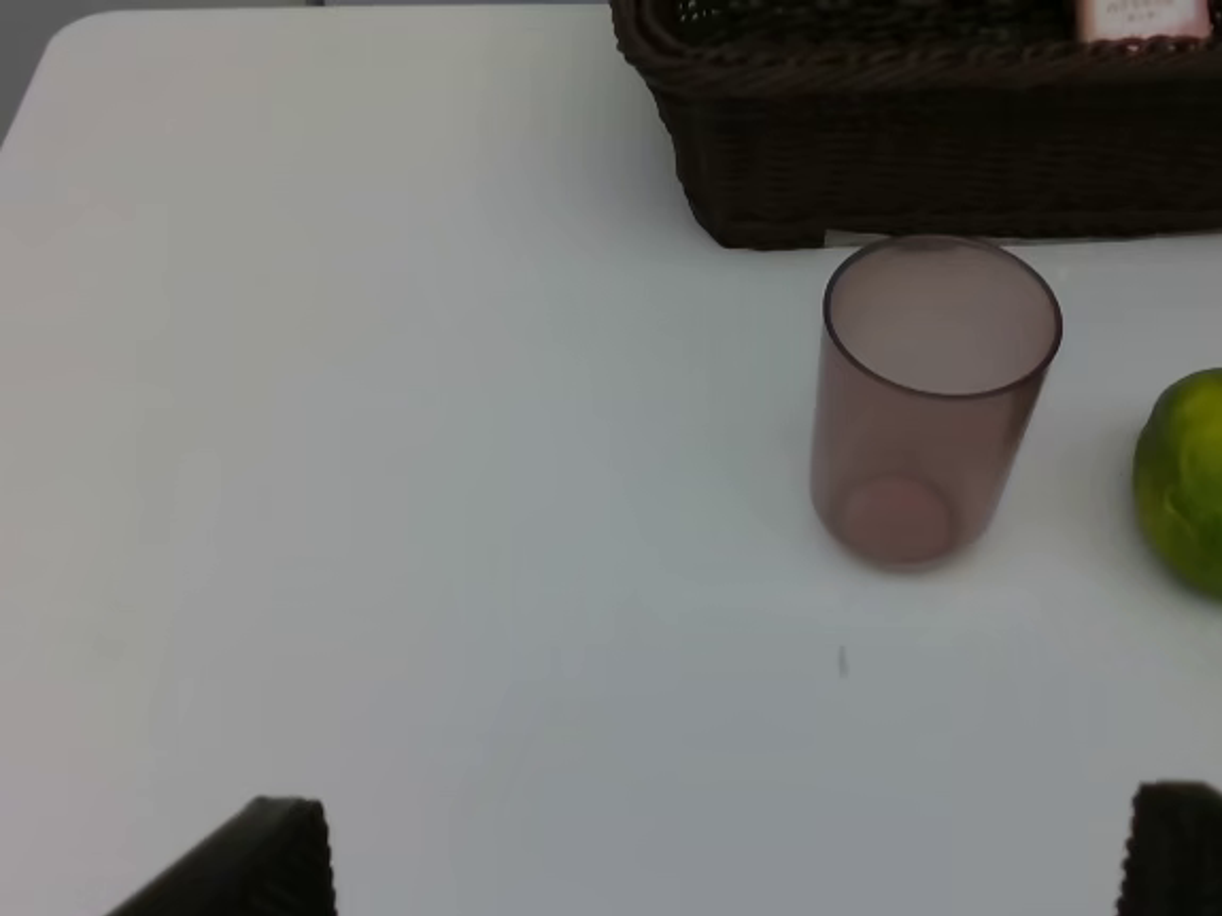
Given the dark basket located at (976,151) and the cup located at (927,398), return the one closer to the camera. The nearer one is the cup.
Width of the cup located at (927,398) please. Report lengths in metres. 0.064 metres or so.
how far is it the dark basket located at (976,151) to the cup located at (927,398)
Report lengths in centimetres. About 17.1 centimetres.
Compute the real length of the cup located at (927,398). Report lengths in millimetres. It's 108 millimetres long.
